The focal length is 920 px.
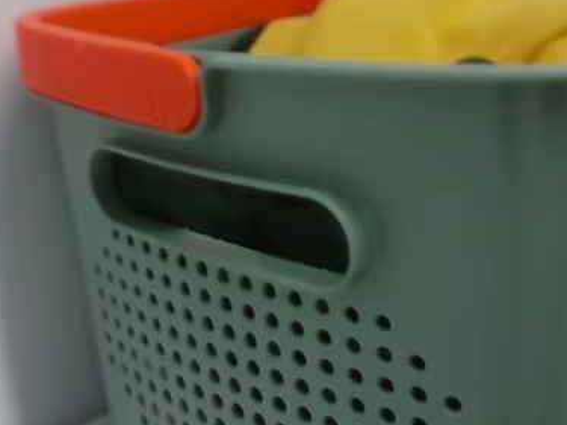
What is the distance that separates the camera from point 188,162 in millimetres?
305

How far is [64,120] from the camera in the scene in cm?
36.8

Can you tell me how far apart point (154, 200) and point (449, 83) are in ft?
0.508

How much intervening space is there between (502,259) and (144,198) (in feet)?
0.519

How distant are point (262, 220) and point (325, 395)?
0.208 feet

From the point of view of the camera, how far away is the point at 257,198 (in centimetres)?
31.6

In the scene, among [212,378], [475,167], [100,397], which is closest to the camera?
[475,167]

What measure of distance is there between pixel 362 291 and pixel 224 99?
0.072 meters

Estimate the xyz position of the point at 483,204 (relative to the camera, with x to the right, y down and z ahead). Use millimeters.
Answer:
(52, -2, 244)

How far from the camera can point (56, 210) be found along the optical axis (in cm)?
43.5

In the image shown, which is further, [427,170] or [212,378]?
[212,378]

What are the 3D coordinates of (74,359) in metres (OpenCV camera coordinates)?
(-0.106, 0.074, 0.463)

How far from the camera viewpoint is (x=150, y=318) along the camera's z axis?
365 millimetres

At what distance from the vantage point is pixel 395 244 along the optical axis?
263 mm

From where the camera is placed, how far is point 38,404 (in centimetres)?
45.4

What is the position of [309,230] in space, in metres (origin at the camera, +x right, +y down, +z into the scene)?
(0.008, 0.006, 0.300)

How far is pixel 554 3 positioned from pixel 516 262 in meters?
0.214

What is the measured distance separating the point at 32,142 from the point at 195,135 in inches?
6.23

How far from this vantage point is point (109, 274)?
375mm

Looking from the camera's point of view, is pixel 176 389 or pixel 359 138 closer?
pixel 359 138

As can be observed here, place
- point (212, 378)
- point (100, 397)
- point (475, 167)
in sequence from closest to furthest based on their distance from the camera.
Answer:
point (475, 167)
point (212, 378)
point (100, 397)

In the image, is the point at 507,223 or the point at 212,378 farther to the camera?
the point at 212,378

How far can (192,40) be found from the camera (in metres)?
0.449
